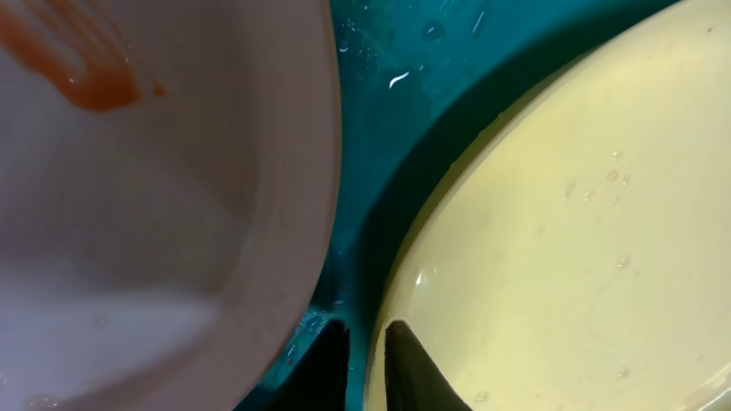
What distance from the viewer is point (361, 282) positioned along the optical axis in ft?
0.329

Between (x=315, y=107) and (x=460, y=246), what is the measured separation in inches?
2.03

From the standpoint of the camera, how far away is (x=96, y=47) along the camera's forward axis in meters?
0.067

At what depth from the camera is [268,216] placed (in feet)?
0.273

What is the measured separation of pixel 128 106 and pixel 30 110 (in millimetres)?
17

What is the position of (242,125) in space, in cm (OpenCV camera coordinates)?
(-2.5, -1.7, 7.5)

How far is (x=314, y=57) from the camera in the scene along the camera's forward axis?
0.073 meters

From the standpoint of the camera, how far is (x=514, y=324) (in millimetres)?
114

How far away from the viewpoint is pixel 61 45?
0.066 m

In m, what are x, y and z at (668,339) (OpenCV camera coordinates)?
(0.112, 0.050, 0.137)

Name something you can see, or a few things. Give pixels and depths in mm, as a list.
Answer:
- white plate (138,206): 81 mm
- green plate (571,230): 103 mm

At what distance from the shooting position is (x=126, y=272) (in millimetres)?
86

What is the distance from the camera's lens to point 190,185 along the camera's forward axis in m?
0.081

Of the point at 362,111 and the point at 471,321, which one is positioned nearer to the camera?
the point at 362,111

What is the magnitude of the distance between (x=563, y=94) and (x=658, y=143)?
3.6 cm

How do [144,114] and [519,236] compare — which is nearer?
[144,114]

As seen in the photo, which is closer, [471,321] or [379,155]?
[379,155]

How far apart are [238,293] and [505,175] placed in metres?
0.072
